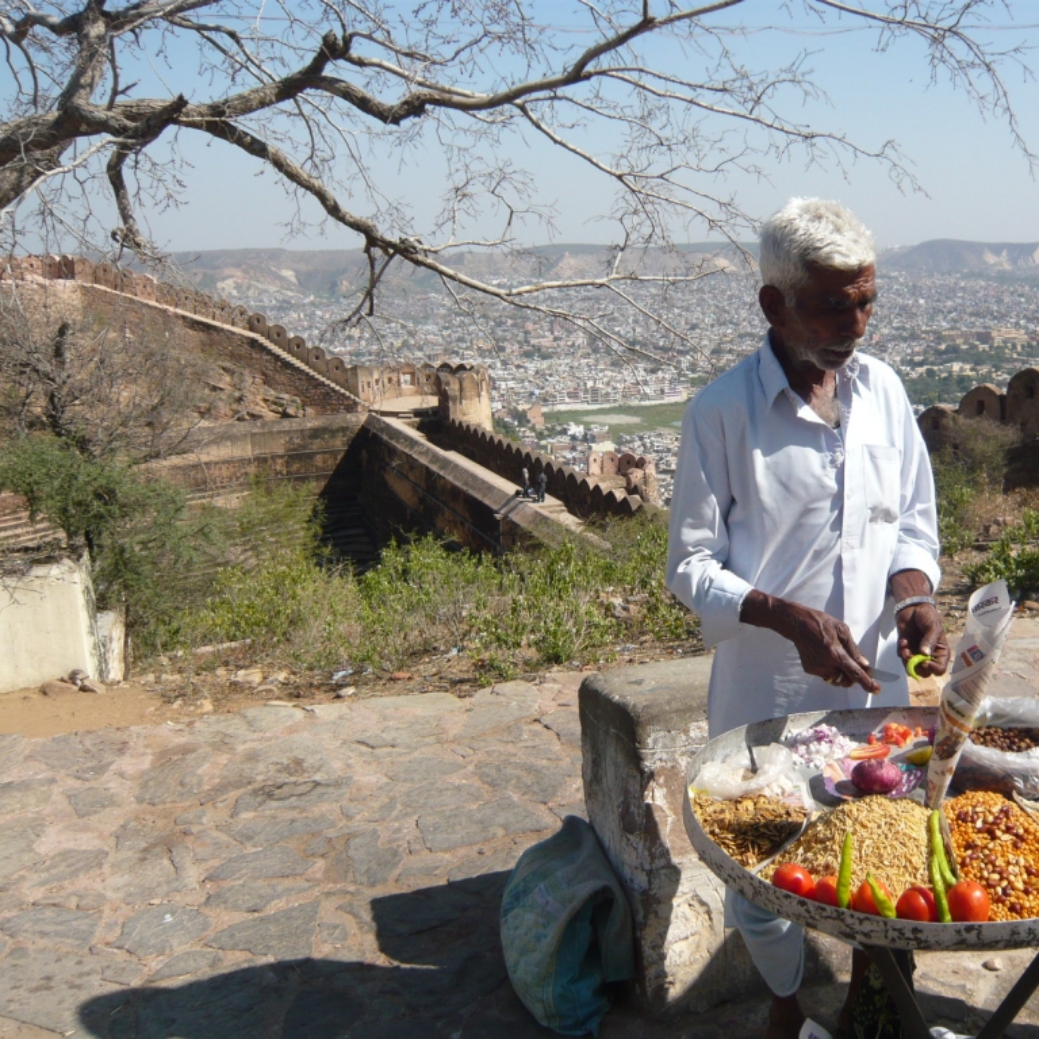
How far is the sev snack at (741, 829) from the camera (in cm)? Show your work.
Edge pixels: (693, 809), (805, 814)
True span ~ 19.8 cm
Span in pixels = sqrt((805 - 693)**2 + (814 - 809)**2) = 112 px
Focal length ~ 1090 px
Depth = focal length * true span / span in pixels = 1090 * 19.8 / 112 = 192.7 cm
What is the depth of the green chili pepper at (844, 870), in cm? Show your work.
Edge pixels: (847, 832), (842, 908)
True span ~ 11.5 cm
Span in pixels = sqrt((847 - 842)**2 + (908 - 832)**2) = 76 px
Depth = focal length * true span / span in pixels = 1090 * 11.5 / 76 = 164.9 cm
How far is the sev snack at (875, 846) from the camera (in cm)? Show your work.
Edge pixels: (773, 861), (927, 883)
True span ~ 25.5 cm
Span in pixels = sqrt((927 - 773)**2 + (883 - 861)**2) = 156 px
Depth = focal length * true span / span in pixels = 1090 * 25.5 / 156 = 178.2 cm
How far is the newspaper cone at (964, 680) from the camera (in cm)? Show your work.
Edge pixels: (999, 580), (931, 808)
True span ~ 39.3 cm
Span in pixels = sqrt((999 - 931)**2 + (808 - 580)**2) = 238 px
Depth = focal length * true span / span in pixels = 1090 * 39.3 / 238 = 180.0 cm
